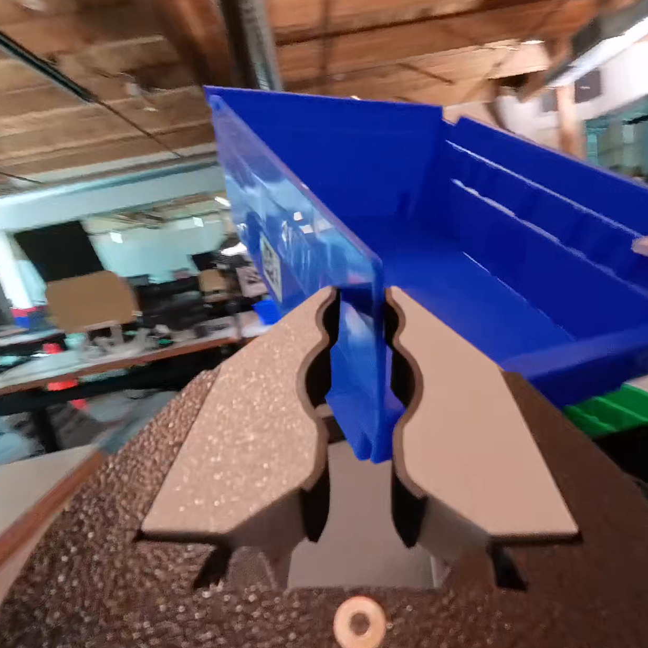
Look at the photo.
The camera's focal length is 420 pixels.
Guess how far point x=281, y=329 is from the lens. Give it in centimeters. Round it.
11
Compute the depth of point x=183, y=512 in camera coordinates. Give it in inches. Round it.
3
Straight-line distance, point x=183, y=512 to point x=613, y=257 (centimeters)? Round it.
28
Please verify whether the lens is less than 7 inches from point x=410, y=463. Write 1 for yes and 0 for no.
1
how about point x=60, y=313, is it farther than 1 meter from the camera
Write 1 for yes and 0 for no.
1
